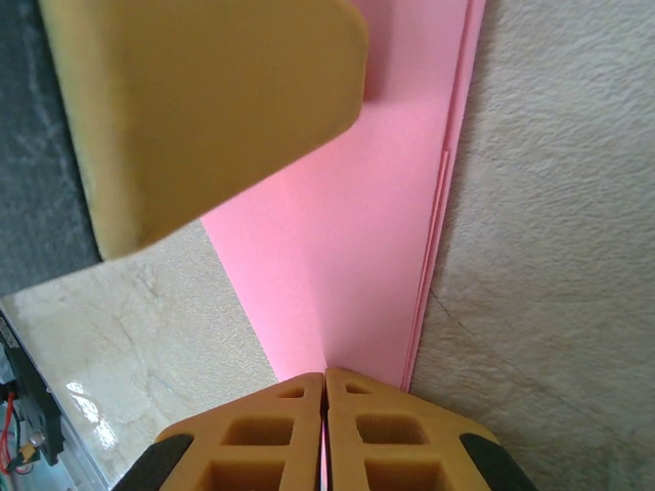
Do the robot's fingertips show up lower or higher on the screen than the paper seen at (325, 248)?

lower

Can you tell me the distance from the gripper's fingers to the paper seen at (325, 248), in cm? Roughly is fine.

3 cm

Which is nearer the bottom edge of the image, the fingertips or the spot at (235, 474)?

the spot at (235, 474)

